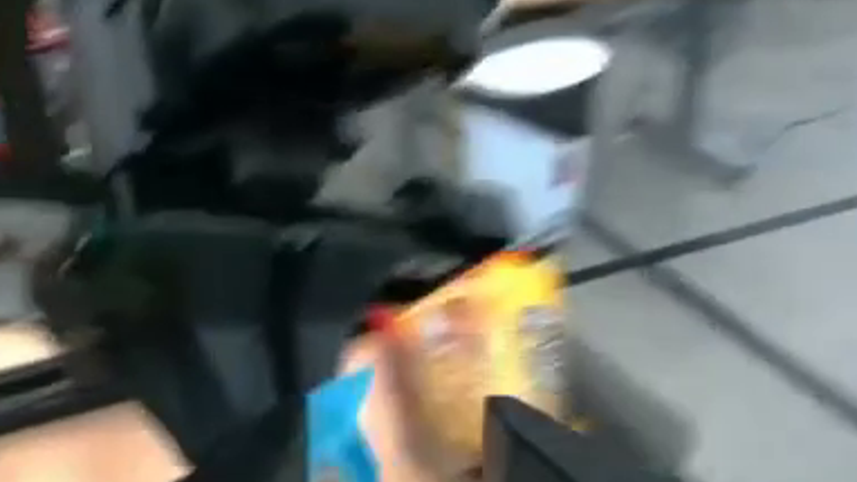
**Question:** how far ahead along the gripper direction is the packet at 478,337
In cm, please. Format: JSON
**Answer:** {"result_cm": 38.0}

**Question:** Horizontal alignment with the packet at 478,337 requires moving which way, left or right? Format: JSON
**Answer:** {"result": "right"}

